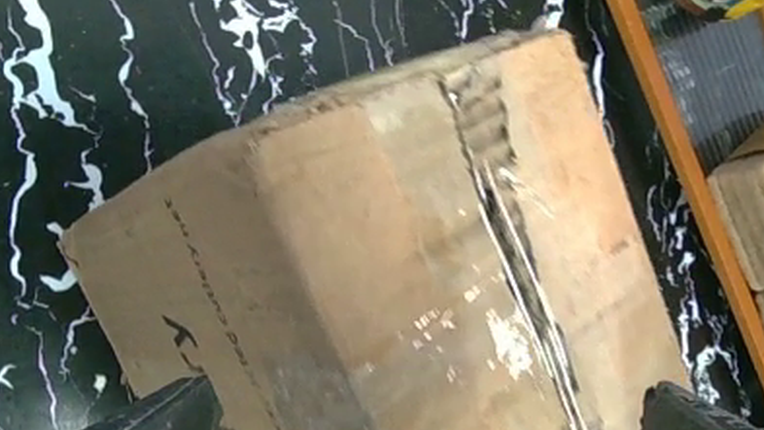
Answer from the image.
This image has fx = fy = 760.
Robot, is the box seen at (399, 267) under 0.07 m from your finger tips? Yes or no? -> yes
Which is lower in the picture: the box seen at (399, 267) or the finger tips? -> the finger tips
